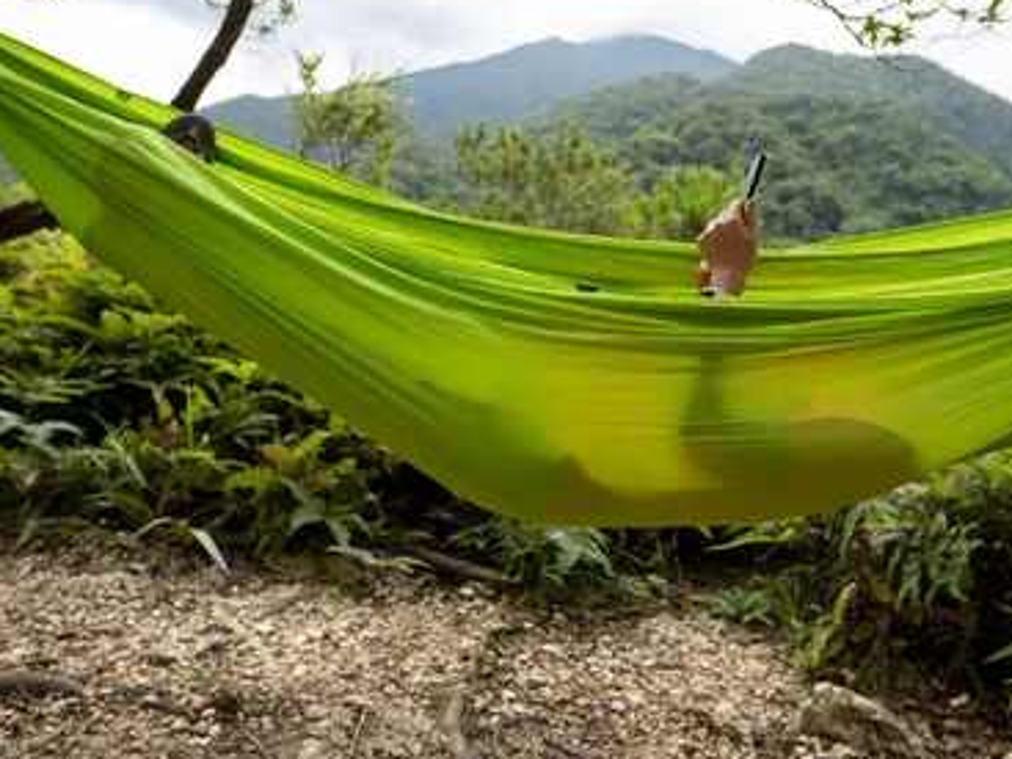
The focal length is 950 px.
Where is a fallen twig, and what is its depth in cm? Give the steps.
Location: (453, 567)
Opposite edges: (401, 547), (503, 580)
Size in pixels = √((503 - 401)² + (580 - 547)²) = 107 px
Real size ≈ 24.4 cm
Distance from the camera = focal length × real size / size in pixels = 950 × 24.4 / 107 = 216.6 cm
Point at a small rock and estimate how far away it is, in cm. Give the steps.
Location: (856, 724)
Opposite edges: (801, 705), (925, 746)
Size in pixels = √((925 - 801)² + (746 - 705)²) = 131 px
Real size ≈ 23.2 cm
Distance from the camera = focal length × real size / size in pixels = 950 × 23.2 / 131 = 168.2 cm
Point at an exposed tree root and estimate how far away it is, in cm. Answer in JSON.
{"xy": [456, 724], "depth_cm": 160.4}
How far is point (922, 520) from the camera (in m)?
2.00
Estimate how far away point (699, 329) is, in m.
1.20
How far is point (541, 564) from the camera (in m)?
2.13
